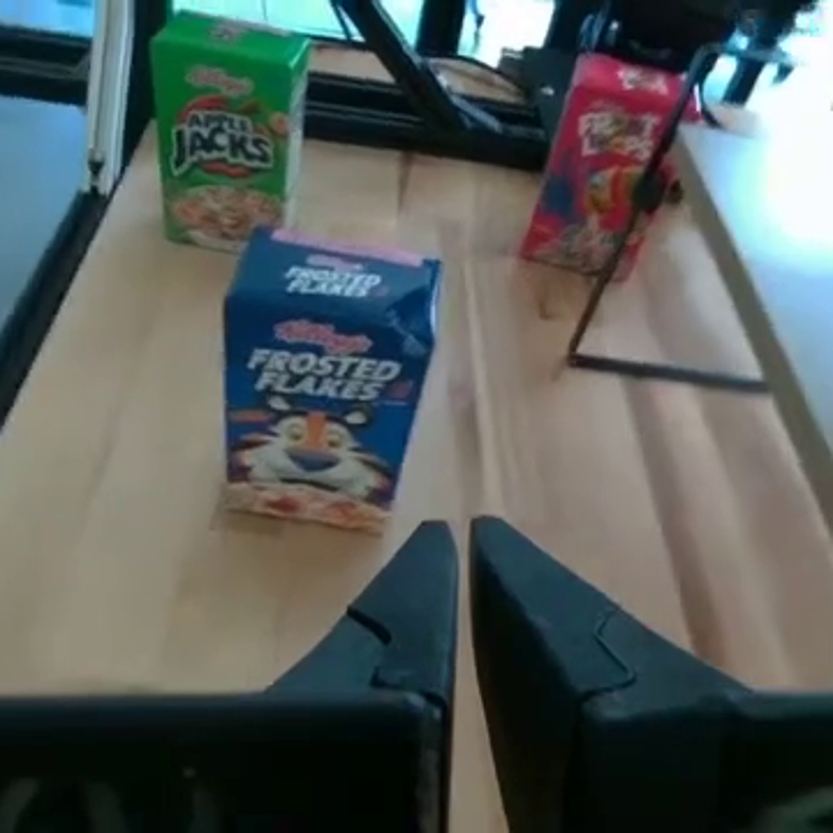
How wide does the hand have to open to take the blue cereal box at pixel (329, 301) in cm? Leave out the unit.
7.1
How far does the red cereal box at pixel (623, 96) lie from the point of view of this shot in cm? Leave out the unit.
42.0
How far is the green box at pixel (227, 65) from where the picture was taken in cm? Leave out the unit.
37.9
